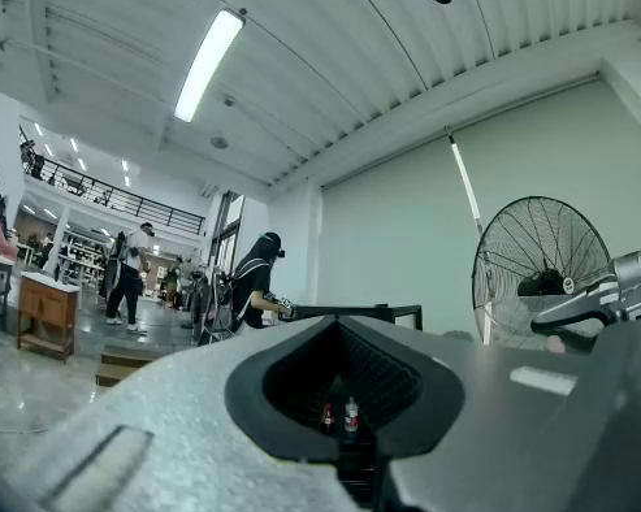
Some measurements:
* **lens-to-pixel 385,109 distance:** 5.7 feet
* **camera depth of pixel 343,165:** 7.6 feet
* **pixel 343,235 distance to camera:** 7.7 feet
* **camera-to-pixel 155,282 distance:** 19.0 feet
